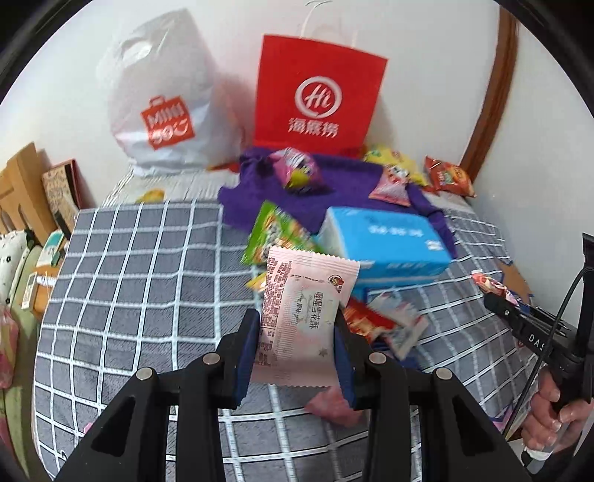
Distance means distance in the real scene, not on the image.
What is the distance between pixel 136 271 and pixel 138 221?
0.088 metres

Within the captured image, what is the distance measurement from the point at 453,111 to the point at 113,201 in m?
0.890

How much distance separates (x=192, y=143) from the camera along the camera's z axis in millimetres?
341

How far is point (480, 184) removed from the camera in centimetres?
55.2

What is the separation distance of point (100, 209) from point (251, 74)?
1.333 ft

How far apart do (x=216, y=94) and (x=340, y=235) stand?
314mm

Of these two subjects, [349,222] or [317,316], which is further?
[349,222]

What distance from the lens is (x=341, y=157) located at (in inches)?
17.21

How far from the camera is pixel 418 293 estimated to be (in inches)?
10.52

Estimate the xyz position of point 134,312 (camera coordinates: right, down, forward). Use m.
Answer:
(-0.170, 0.058, 0.196)

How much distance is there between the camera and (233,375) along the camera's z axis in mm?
67

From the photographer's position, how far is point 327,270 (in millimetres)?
106

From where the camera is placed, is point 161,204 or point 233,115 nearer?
point 161,204

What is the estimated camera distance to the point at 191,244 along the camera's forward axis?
0.266 m

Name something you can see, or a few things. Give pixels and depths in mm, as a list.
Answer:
- pale pink snack packet [301,308]: 104 mm

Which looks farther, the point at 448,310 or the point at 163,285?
the point at 448,310

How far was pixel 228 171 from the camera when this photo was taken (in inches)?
15.82

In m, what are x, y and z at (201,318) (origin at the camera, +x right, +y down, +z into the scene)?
(-0.091, 0.060, 0.208)
